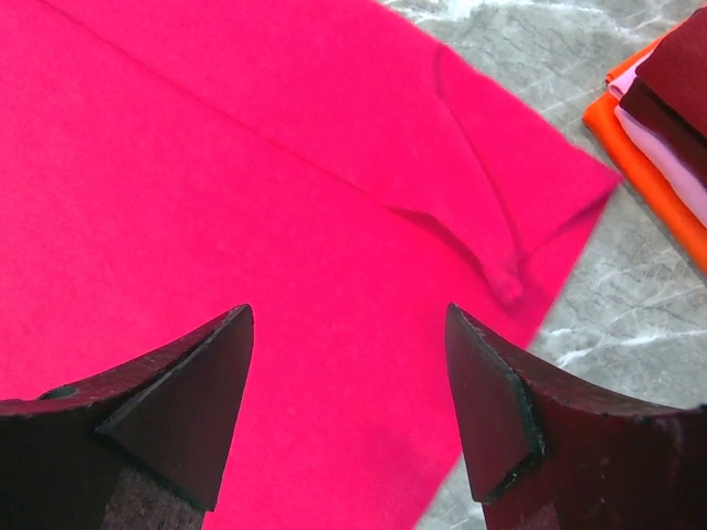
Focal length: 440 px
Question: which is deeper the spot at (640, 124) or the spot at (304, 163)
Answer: The spot at (304, 163)

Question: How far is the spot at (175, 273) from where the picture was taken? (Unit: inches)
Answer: 10 in

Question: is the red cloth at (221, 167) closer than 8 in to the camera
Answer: No

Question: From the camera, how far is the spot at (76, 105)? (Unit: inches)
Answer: 10 in

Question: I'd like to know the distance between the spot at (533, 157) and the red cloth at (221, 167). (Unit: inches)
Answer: 7 in

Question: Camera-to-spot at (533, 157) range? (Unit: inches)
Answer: 10 in

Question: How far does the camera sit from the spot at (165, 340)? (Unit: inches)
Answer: 10 in

